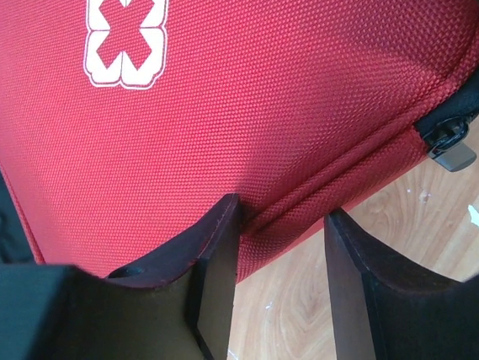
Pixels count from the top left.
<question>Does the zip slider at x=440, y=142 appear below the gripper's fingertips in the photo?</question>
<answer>No</answer>
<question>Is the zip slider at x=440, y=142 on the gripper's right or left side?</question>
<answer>Right</answer>
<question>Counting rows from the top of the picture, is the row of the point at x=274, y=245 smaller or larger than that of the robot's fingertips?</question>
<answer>Larger</answer>
